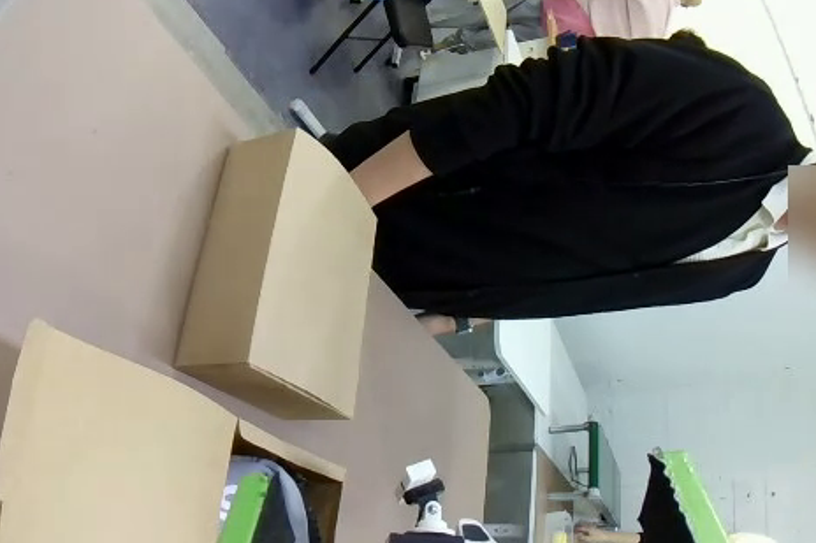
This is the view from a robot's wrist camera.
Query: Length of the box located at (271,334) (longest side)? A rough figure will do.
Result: about 27 centimetres
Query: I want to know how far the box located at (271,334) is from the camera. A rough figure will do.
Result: about 53 centimetres
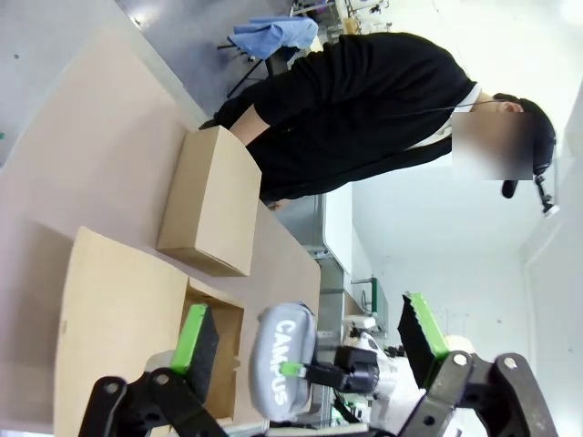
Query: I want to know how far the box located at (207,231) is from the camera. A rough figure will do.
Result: about 53 centimetres
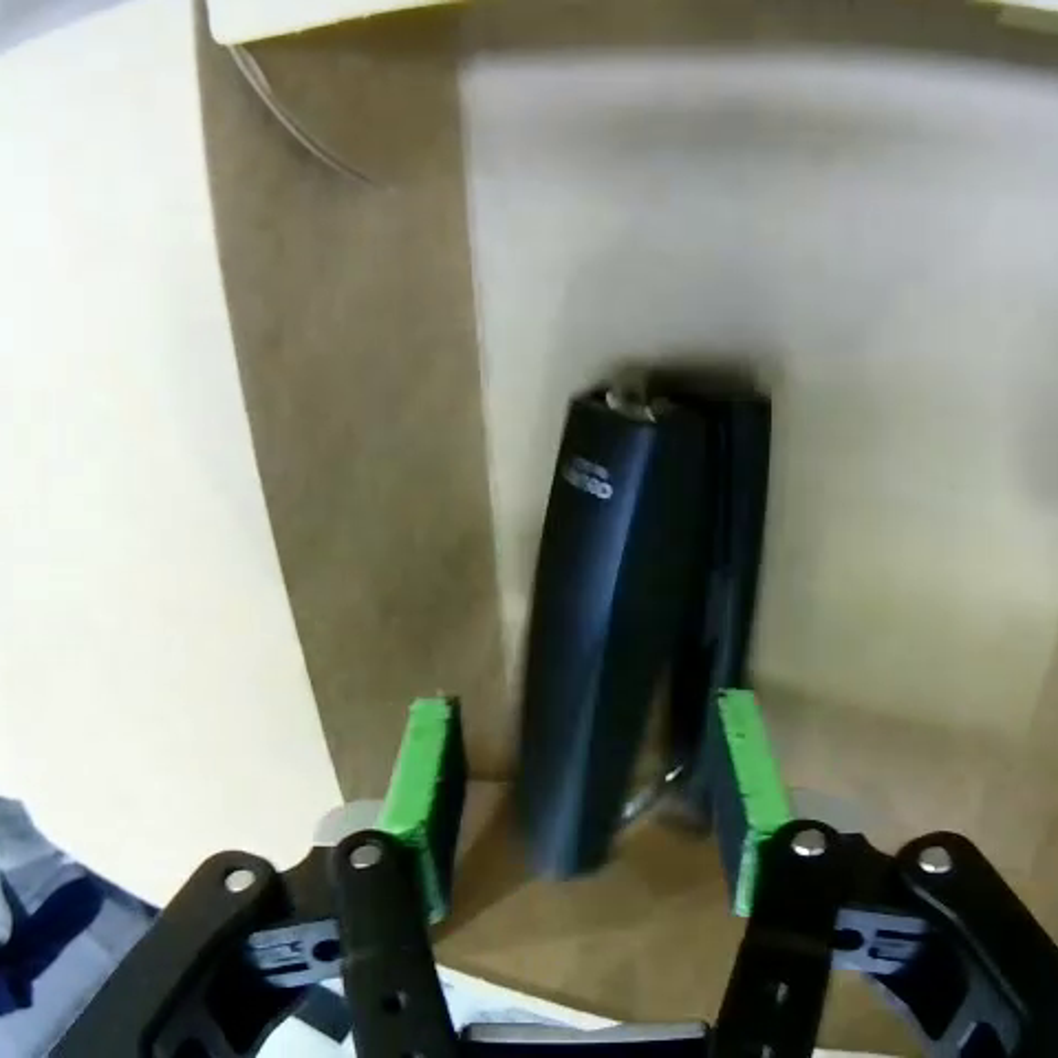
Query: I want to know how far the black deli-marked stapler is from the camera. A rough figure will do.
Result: about 18 centimetres
